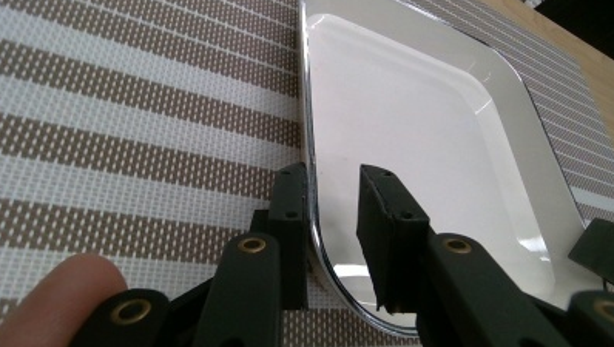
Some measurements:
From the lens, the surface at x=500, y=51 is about 25cm away.
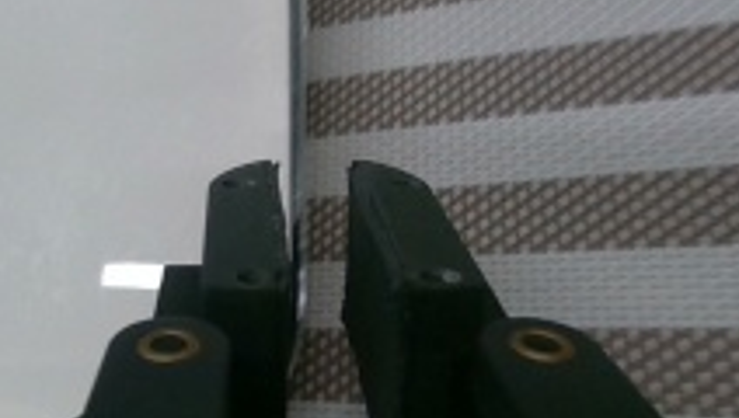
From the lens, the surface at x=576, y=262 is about 12cm away.
